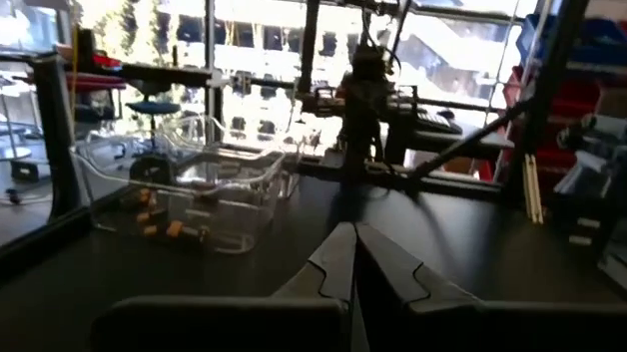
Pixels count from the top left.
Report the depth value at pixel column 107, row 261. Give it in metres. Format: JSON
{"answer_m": 0.375}
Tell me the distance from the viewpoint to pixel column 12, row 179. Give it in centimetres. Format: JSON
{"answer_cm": 271.2}
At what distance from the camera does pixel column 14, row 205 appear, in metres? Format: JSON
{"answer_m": 2.268}
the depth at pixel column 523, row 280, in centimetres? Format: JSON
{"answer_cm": 41.4}
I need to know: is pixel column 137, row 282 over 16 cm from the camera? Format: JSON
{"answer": true}
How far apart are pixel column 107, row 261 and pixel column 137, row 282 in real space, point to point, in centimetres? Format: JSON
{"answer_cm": 6.1}
